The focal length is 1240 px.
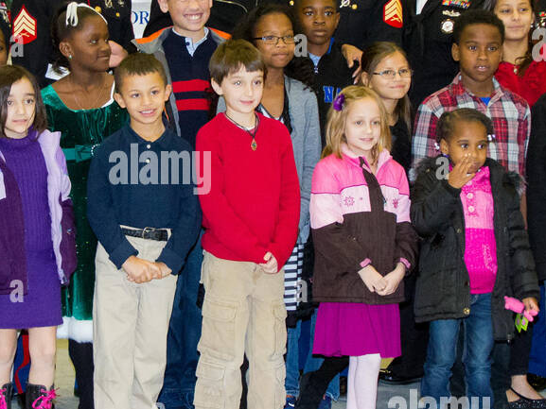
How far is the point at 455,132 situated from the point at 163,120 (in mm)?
1050

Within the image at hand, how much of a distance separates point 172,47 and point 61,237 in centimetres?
89

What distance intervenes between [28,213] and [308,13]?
138cm

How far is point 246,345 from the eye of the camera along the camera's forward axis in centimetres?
453

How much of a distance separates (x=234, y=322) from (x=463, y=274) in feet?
2.81

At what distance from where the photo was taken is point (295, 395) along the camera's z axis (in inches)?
201

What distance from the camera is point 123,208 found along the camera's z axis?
169 inches

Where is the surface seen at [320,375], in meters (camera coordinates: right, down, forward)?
(0.19, 0.68, 4.95)

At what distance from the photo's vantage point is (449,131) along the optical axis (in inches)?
180

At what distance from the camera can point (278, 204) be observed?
442 centimetres

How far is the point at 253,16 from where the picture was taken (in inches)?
184

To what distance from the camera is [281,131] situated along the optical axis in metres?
4.44

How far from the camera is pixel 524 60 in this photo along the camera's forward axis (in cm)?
529

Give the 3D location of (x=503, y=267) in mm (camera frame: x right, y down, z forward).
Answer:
(847, 234, 4680)

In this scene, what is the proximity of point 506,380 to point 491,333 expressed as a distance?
0.46 metres

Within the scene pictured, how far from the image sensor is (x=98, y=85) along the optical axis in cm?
461

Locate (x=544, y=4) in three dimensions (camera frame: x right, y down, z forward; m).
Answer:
(1.20, -0.89, 5.67)

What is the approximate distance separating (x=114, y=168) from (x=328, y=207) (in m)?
0.78
